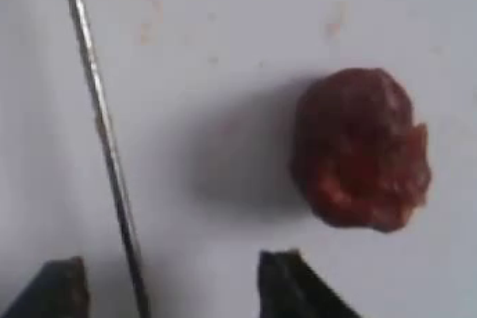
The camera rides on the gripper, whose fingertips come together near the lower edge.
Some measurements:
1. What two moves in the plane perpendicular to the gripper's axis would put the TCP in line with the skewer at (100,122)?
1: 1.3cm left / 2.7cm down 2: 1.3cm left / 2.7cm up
2
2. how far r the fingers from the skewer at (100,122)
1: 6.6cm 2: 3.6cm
2
